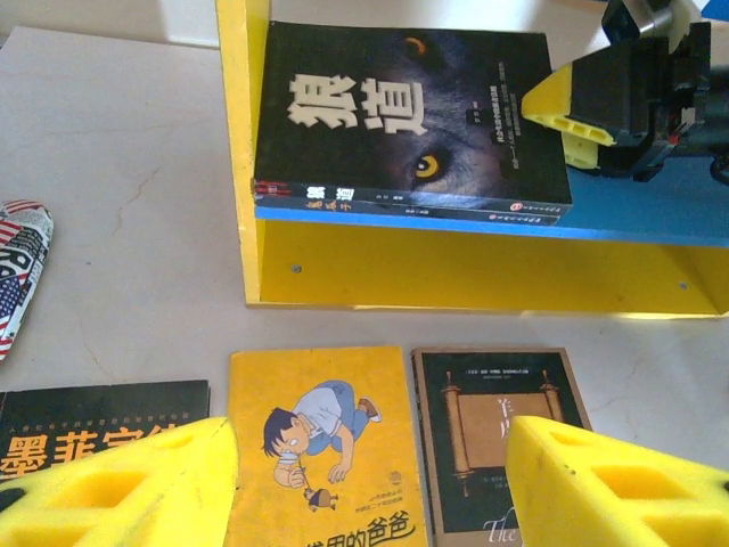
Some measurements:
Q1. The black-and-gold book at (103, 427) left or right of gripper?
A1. left

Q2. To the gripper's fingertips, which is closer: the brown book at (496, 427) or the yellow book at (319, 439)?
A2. the yellow book

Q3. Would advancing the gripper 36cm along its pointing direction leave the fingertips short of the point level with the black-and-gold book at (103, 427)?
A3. no

